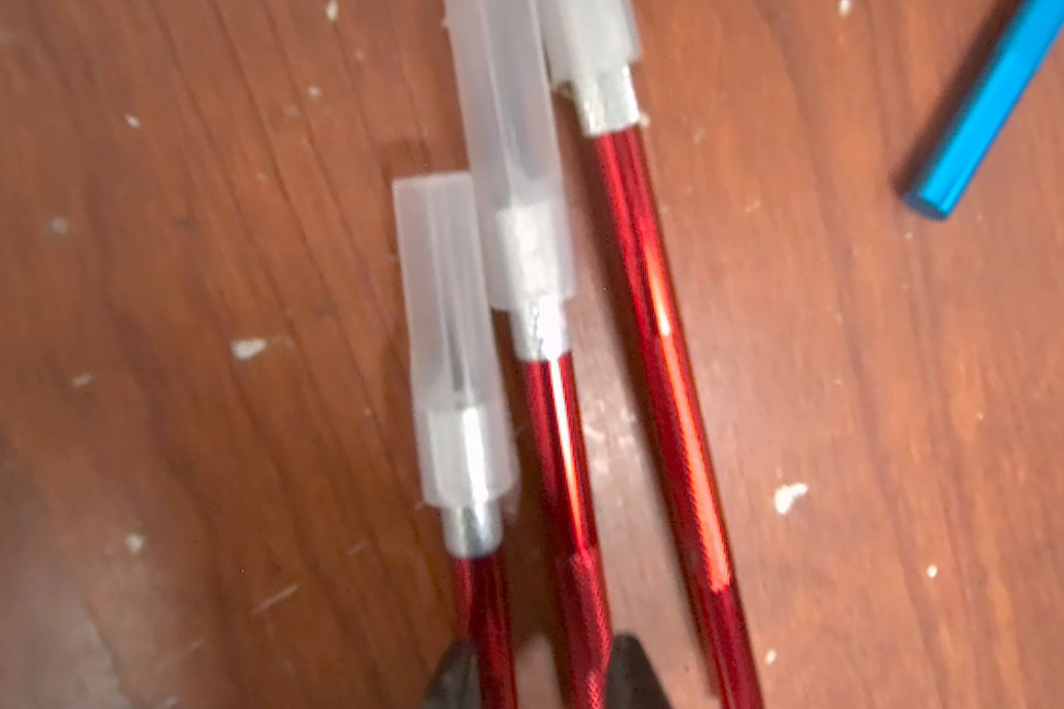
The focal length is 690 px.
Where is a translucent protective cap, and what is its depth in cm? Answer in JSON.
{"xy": [451, 328], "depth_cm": 9.5}
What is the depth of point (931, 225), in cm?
12.4
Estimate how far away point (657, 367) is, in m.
0.104
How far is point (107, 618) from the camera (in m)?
0.093
